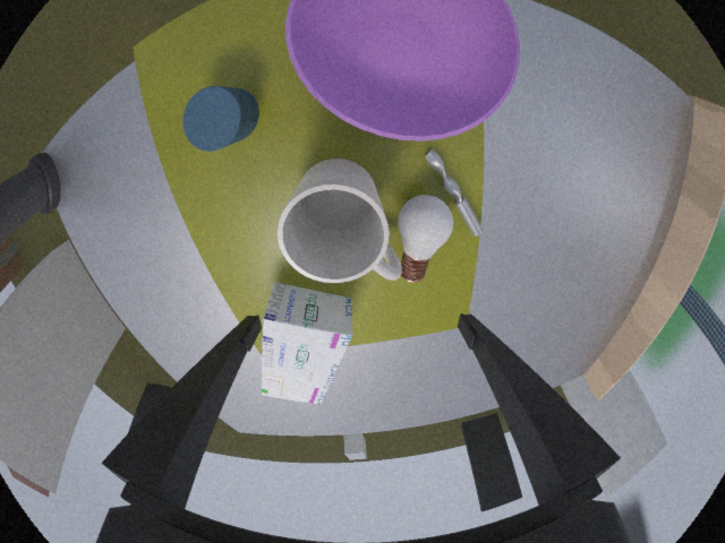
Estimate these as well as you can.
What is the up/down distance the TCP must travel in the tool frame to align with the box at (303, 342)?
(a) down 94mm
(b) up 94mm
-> (a)
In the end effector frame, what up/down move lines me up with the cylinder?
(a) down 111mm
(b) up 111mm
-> (b)
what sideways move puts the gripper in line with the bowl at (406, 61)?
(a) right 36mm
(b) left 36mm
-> (a)
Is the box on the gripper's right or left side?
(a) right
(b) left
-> (b)
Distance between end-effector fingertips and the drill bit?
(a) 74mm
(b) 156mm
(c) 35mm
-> (b)
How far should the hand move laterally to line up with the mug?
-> Left 20mm.
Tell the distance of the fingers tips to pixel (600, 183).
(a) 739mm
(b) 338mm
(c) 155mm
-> (b)
